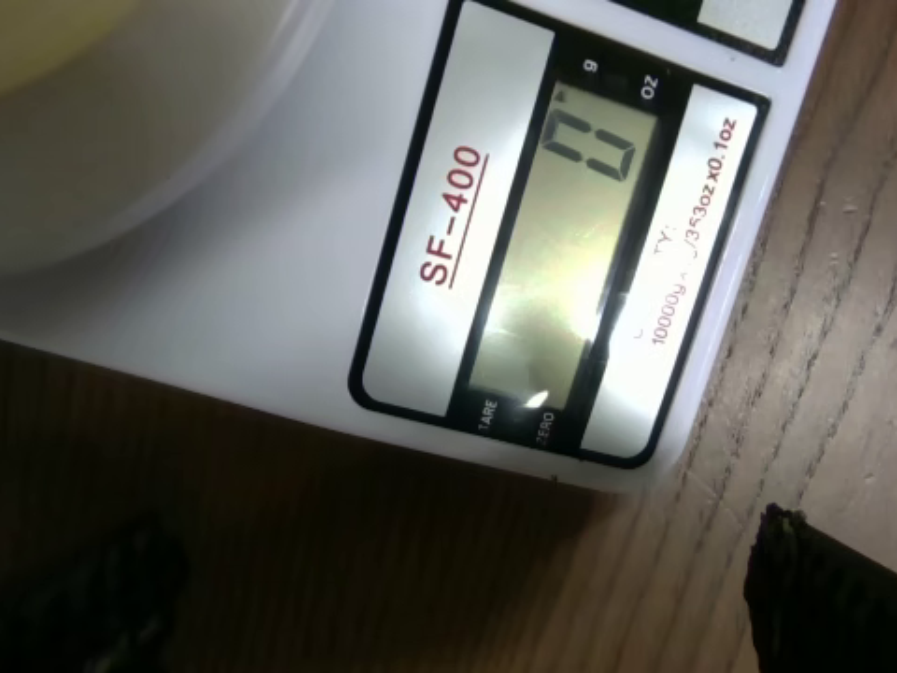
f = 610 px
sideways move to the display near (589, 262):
2.0 cm to the right
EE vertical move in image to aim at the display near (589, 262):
up
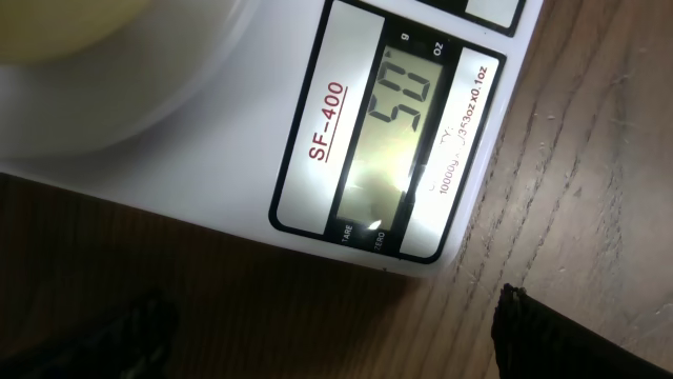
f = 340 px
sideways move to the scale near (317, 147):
0.5 cm to the left
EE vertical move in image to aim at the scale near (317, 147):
up
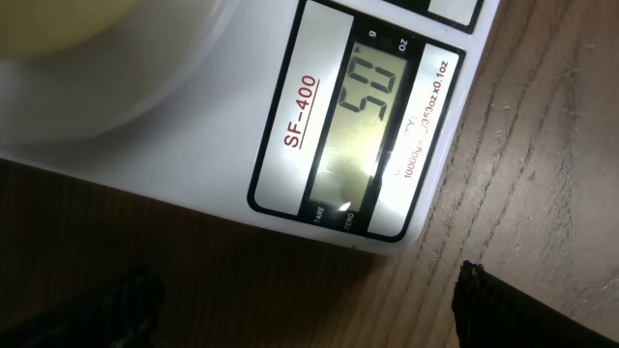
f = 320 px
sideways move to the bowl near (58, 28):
5.9 cm to the left
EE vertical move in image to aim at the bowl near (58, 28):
up
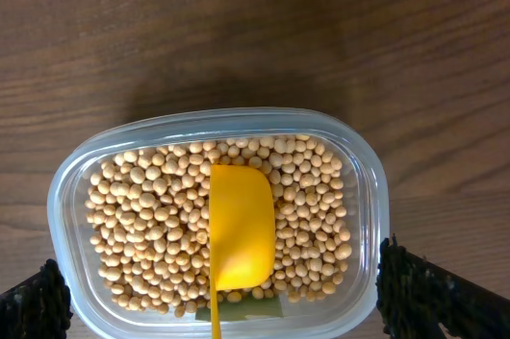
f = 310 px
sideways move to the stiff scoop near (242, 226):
1.4 cm to the right
